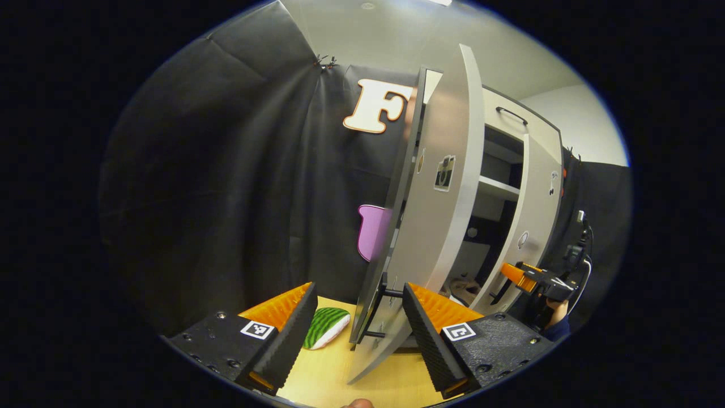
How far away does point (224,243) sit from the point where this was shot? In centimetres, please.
41.2 centimetres.
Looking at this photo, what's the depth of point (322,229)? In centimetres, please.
78.3 centimetres.
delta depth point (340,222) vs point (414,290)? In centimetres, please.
64.0 centimetres.
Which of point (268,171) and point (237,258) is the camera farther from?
Point (268,171).
